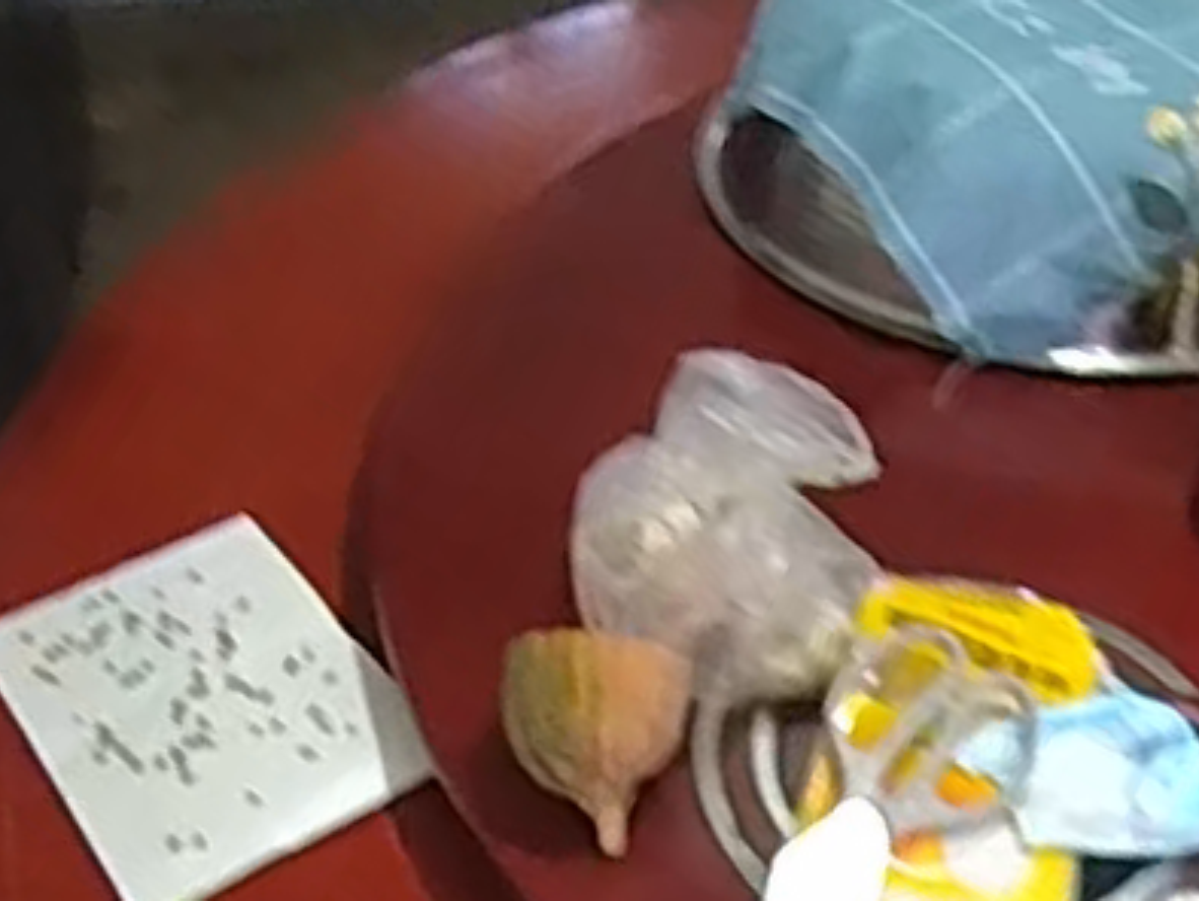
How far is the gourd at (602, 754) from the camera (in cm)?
81.9
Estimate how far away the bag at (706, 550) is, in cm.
86.0
